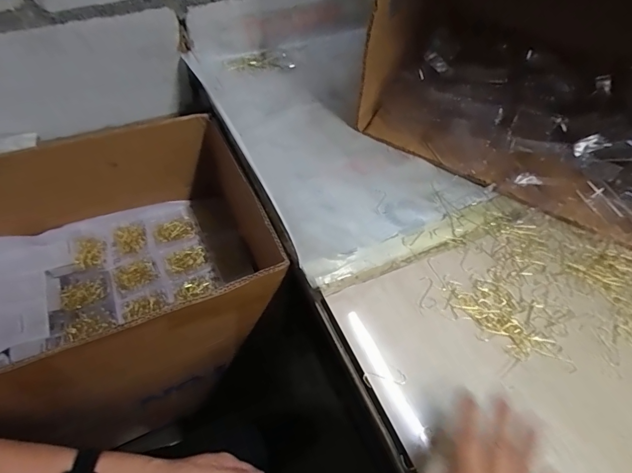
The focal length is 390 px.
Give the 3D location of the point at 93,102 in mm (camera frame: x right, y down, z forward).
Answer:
(-384, -232, 646)

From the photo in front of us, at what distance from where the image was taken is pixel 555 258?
1.638 feet

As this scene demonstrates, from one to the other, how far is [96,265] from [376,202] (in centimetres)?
48.8

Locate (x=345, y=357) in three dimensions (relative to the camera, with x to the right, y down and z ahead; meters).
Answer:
(0.030, 0.128, 0.414)

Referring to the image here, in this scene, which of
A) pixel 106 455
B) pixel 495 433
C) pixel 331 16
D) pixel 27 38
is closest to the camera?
pixel 495 433

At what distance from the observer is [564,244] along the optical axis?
1.682 feet

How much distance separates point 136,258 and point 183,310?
292 millimetres

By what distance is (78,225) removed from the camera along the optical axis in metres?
0.671

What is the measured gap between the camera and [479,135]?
1.801 ft

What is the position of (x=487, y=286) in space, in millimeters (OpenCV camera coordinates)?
(199, 59, 465)

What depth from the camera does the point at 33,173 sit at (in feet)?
1.769

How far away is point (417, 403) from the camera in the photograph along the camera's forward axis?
0.378 metres

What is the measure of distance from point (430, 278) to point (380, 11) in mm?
330

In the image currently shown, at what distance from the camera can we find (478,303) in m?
0.449

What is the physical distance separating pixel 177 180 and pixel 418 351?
0.512 metres

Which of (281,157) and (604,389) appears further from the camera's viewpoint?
(281,157)

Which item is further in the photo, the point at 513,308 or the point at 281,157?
the point at 281,157

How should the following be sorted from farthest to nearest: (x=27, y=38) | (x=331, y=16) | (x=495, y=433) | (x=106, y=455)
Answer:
1. (x=331, y=16)
2. (x=27, y=38)
3. (x=106, y=455)
4. (x=495, y=433)

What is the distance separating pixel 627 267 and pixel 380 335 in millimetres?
332

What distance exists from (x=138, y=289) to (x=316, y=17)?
22.40 inches

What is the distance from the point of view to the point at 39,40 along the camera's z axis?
0.540 m

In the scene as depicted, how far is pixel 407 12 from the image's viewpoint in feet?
1.878

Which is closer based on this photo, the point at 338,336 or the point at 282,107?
the point at 338,336
